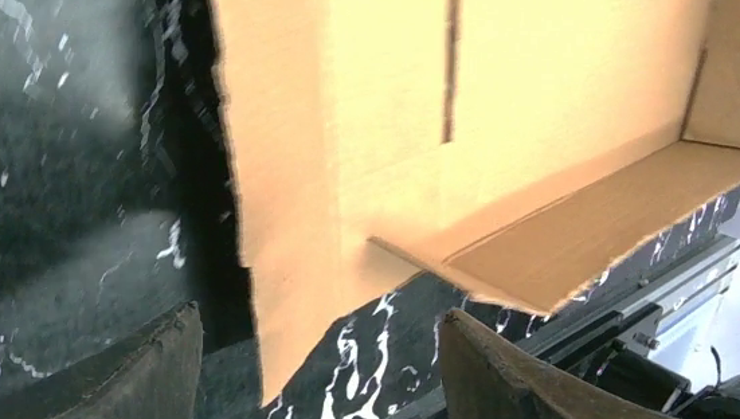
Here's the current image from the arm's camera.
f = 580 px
**Question:** Can you see whether the surface at (227, 371) or the surface at (489, 223) is farther from the camera?
**Answer:** The surface at (489, 223).

**Question:** The surface at (288, 223) or the surface at (458, 160): which one is farther away from the camera?
**Answer:** The surface at (458, 160).

**Question:** Give me the depth of the surface at (441, 108). Answer in m. Round it.
**Answer:** 0.25 m.

**Question:** Estimate the distance between the camera and the surface at (547, 300). Answer in m. Round it.
**Answer:** 0.24 m.

